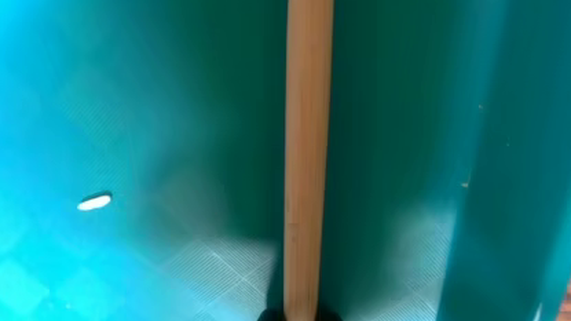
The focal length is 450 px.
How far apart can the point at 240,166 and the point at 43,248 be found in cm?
5.0

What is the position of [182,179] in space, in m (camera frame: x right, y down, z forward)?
(-0.020, 0.004, 0.089)

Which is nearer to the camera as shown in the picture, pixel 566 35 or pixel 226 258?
pixel 566 35

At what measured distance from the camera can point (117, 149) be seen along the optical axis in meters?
0.088

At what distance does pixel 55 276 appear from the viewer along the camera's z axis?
102 millimetres

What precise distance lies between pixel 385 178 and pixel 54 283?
0.079m

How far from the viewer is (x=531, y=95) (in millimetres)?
72

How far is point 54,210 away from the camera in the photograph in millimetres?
95

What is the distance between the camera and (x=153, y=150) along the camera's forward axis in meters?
0.087

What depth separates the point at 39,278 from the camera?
0.103m

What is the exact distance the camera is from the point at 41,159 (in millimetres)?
91

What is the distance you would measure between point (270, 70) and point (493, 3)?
38 mm

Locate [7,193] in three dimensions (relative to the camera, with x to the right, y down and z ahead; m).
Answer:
(-0.058, 0.007, 0.095)

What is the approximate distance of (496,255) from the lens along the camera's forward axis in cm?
8.4

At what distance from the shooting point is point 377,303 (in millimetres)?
96

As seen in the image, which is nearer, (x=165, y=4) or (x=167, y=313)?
(x=165, y=4)

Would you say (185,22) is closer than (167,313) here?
Yes

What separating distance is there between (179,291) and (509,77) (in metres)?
0.079

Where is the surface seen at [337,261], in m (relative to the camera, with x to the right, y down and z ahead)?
(0.011, 0.021, 0.092)

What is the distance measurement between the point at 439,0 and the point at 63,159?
0.076 meters

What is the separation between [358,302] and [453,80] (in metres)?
0.050
